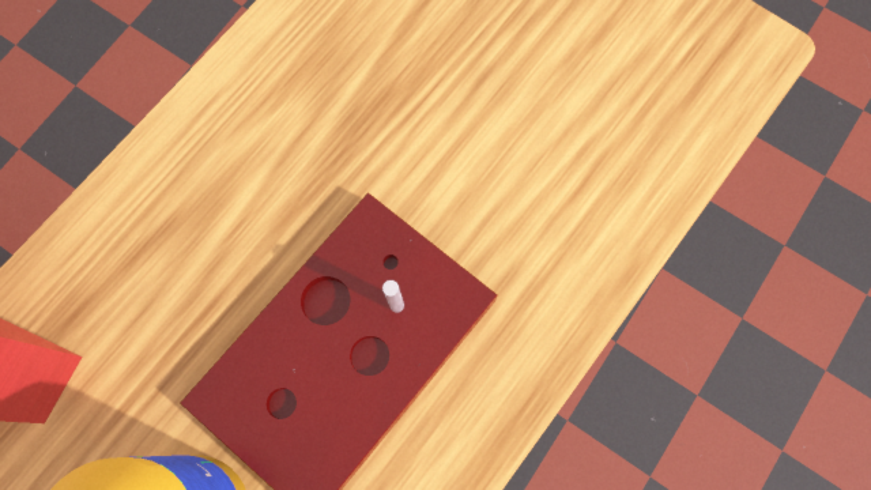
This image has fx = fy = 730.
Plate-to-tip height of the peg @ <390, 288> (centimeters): 4 centimetres
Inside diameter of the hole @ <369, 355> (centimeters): 2 centimetres
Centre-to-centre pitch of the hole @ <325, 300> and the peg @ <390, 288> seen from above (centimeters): 3 centimetres
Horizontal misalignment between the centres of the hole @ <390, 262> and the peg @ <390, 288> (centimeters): 2 centimetres
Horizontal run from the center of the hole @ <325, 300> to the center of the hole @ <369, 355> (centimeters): 3 centimetres
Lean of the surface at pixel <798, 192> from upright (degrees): 90°
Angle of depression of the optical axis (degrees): 74°
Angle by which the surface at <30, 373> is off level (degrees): 90°
